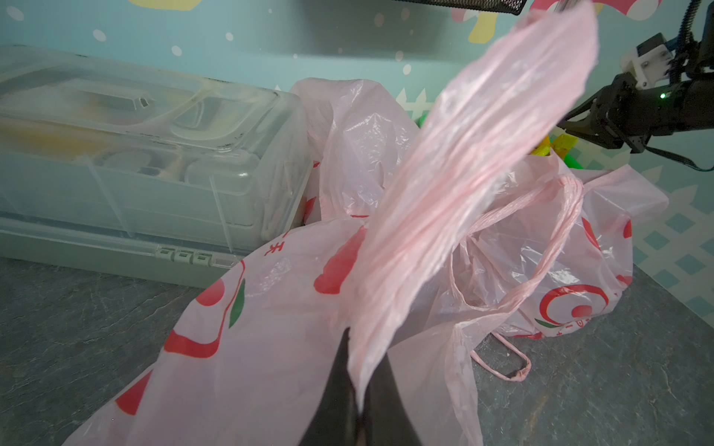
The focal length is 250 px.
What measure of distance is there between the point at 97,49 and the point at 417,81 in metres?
0.617

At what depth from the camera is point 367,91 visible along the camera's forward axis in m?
0.397

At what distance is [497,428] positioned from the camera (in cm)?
29.5

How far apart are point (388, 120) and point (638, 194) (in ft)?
1.081

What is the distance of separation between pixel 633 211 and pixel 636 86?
0.556 feet

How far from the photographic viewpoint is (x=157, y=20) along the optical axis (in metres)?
0.404

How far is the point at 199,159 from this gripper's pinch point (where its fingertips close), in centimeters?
22.5

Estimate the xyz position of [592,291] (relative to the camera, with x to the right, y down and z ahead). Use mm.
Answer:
(251, 77, 269)

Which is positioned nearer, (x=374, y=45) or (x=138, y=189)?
(x=138, y=189)

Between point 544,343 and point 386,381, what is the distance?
0.430 m

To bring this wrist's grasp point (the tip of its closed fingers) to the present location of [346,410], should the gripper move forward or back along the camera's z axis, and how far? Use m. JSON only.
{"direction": "back", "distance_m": 0.034}

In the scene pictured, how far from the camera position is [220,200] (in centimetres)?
23.3

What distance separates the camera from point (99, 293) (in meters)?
0.345

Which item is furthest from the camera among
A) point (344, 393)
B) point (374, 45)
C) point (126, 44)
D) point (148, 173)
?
point (374, 45)

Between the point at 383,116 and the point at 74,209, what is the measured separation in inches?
14.09

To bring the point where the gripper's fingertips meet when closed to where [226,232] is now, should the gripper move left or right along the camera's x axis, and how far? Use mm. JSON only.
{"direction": "left", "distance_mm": 137}

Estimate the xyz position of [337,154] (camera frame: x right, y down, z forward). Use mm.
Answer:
(-33, -83, 355)

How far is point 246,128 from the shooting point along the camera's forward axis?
27.5 cm

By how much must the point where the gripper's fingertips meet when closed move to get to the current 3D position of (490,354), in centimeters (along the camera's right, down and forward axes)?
(18.5, 13.3, 25.8)

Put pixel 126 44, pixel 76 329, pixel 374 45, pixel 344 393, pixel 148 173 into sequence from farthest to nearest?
1. pixel 374 45
2. pixel 126 44
3. pixel 76 329
4. pixel 148 173
5. pixel 344 393

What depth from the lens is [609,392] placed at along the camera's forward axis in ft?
1.113

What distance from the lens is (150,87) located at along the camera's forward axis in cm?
32.1

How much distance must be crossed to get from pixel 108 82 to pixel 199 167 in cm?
23.0

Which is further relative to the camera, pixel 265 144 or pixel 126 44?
pixel 126 44

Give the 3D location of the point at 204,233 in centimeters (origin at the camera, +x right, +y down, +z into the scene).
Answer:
(-16.1, 1.7, 25.7)

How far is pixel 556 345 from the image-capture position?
1.232 feet

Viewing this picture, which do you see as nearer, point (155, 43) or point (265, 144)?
point (265, 144)
